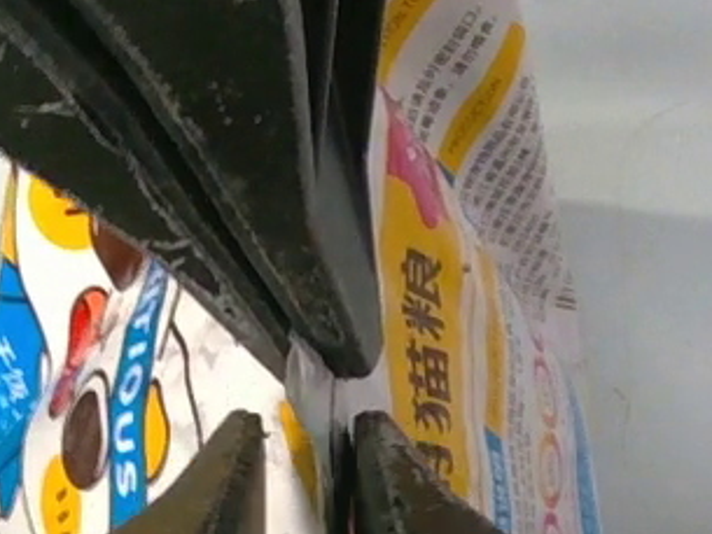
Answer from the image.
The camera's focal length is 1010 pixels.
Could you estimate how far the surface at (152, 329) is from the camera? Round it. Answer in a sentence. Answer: Seen from the camera, the surface at (152, 329) lies at a depth of 8 in.
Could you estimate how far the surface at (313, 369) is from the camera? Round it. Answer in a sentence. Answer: Seen from the camera, the surface at (313, 369) lies at a depth of 5 in.
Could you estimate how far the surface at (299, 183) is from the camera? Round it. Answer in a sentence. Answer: Seen from the camera, the surface at (299, 183) lies at a depth of 4 in.
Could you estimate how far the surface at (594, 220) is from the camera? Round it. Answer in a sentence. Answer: Seen from the camera, the surface at (594, 220) lies at a depth of 17 in.
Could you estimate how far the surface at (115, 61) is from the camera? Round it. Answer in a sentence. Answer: Seen from the camera, the surface at (115, 61) lies at a depth of 4 in.
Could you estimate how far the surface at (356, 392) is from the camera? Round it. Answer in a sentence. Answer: Seen from the camera, the surface at (356, 392) lies at a depth of 6 in.
